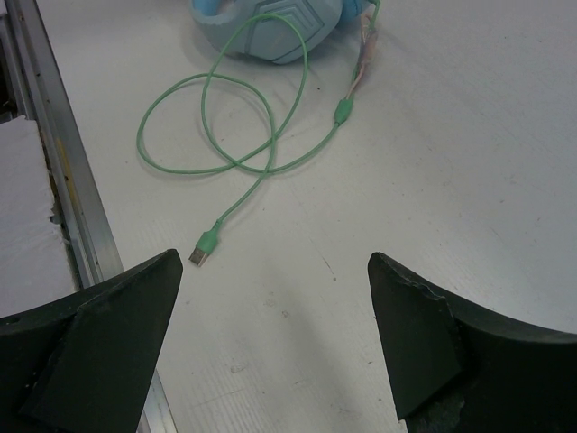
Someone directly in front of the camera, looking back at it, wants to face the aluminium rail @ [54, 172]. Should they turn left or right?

Right

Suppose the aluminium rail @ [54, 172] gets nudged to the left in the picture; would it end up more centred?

No

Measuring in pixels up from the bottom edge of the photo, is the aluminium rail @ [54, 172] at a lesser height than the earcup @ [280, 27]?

Yes

